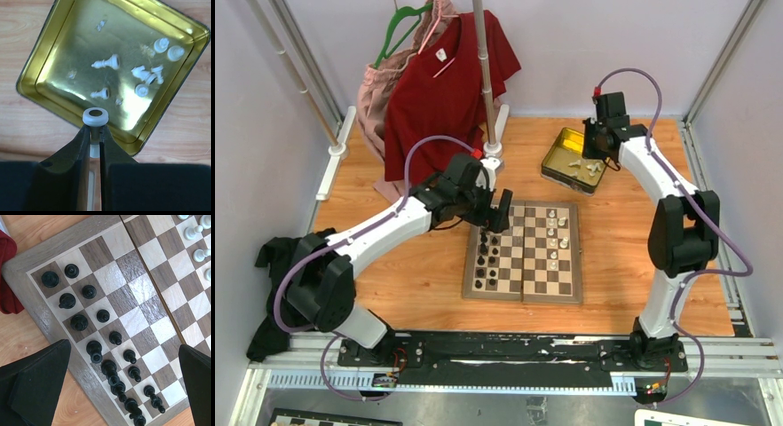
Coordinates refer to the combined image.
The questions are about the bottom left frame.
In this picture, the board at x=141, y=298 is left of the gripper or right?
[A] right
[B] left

A

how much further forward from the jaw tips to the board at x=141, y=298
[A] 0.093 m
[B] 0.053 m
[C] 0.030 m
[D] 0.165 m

A

